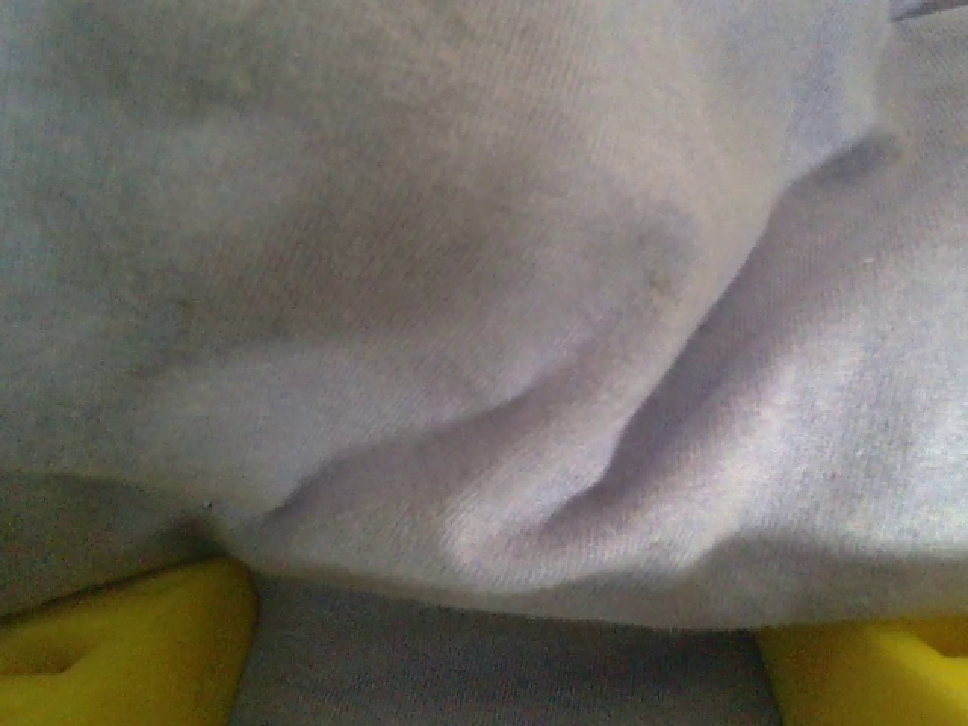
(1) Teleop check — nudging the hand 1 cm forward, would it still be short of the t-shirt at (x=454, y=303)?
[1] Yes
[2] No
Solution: 1
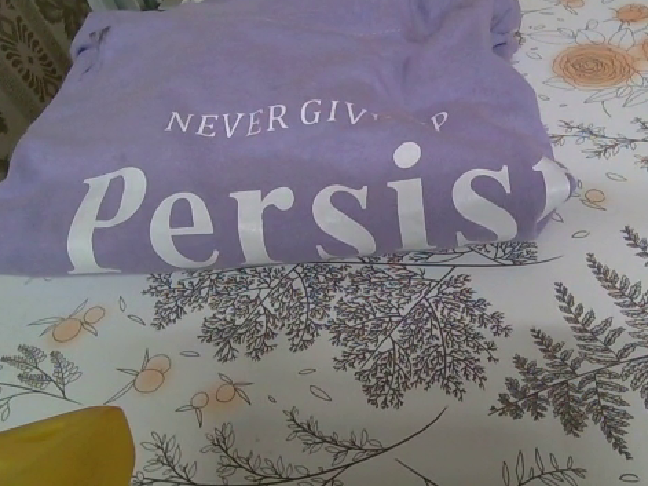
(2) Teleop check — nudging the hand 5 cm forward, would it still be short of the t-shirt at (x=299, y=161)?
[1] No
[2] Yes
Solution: 2
